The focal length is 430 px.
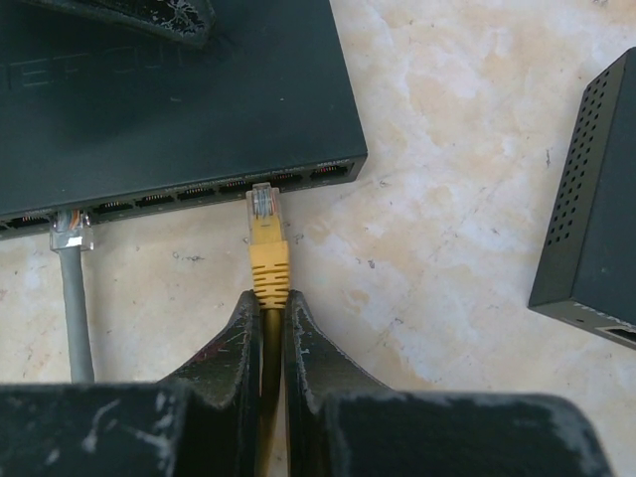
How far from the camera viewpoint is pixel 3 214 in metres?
0.128

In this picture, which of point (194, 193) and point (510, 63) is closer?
point (194, 193)

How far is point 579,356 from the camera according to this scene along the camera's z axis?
0.157 m

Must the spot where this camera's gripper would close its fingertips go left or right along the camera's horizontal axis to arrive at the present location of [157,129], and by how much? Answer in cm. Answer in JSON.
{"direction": "left", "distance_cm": 3.9}

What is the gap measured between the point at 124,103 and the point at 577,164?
16.5 cm

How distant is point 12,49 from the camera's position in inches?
5.58

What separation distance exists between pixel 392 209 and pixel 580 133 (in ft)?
0.261

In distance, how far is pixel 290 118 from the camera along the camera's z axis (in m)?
0.145

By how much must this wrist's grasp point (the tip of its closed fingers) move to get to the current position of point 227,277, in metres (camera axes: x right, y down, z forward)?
(-0.019, -0.007, 0.005)

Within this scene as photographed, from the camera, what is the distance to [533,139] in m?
0.178

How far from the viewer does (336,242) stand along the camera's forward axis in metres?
0.160

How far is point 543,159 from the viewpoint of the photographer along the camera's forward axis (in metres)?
0.176

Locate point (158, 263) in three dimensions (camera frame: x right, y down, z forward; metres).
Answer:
(-0.058, 0.009, 0.152)

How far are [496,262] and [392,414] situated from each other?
0.144 meters

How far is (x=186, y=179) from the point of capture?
137mm

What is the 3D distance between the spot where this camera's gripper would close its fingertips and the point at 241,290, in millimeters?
14

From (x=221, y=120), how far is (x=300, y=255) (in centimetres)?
5.5

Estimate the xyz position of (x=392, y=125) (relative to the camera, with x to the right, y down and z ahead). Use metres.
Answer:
(0.029, -0.045, 0.174)

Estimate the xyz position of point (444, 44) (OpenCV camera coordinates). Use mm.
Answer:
(54, -83, 187)

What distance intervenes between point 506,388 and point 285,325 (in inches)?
3.42

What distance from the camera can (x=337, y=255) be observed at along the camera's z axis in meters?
0.159

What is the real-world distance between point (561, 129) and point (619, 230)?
5.6 cm

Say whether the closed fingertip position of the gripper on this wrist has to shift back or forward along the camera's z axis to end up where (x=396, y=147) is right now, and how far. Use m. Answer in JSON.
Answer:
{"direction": "forward", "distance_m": 0.024}

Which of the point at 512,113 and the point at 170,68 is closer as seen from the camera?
the point at 170,68

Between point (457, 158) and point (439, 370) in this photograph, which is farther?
point (457, 158)
